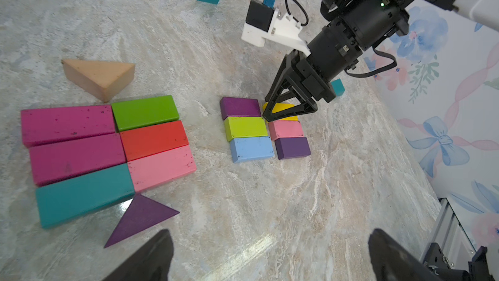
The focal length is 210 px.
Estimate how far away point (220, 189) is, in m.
0.252
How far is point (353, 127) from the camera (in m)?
0.479
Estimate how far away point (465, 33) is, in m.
0.536
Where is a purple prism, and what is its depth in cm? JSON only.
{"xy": [138, 218], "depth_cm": 17.4}
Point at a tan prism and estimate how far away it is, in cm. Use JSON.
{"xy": [99, 76], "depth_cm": 19.9}
